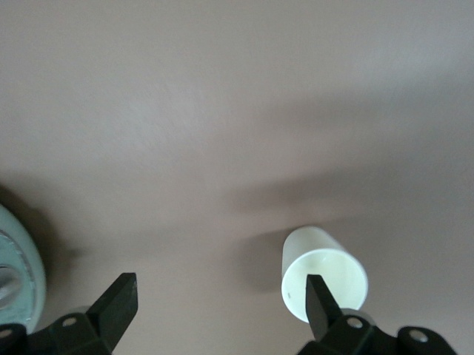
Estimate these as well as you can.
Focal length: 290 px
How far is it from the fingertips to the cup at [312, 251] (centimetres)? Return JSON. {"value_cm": 11.4}
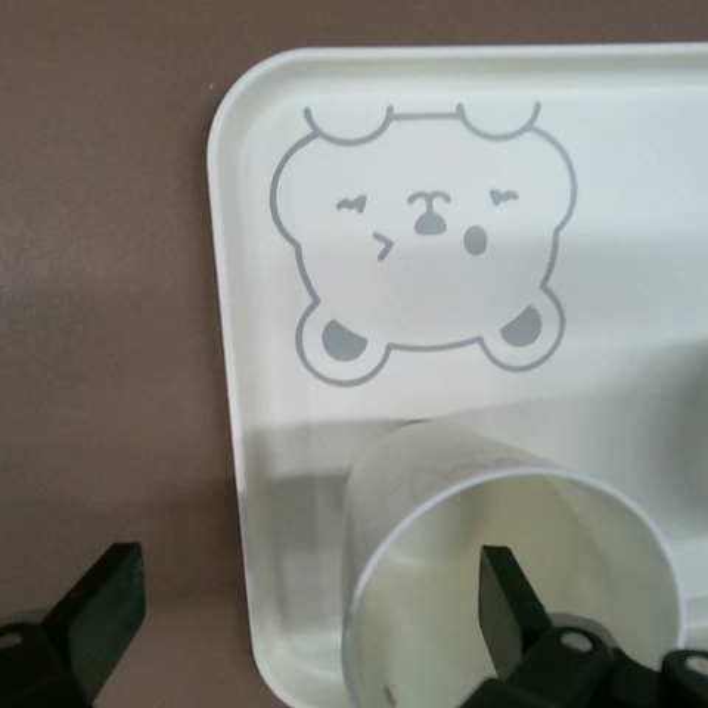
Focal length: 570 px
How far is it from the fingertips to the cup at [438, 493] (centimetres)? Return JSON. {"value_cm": 5.4}
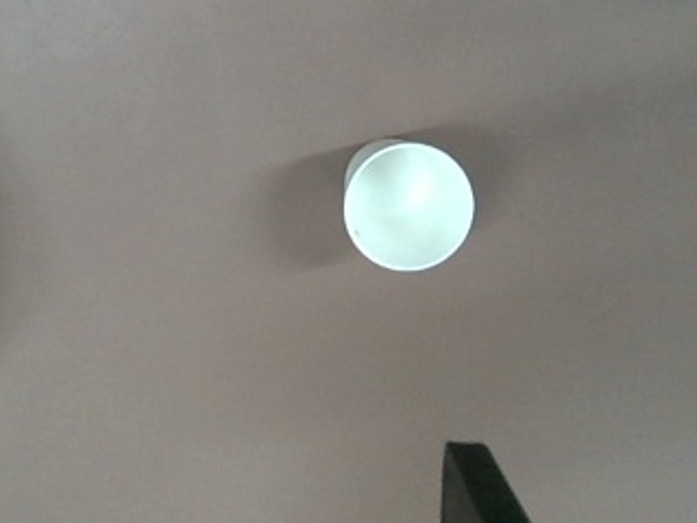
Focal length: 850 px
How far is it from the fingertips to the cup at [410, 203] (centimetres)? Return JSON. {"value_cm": 36.9}
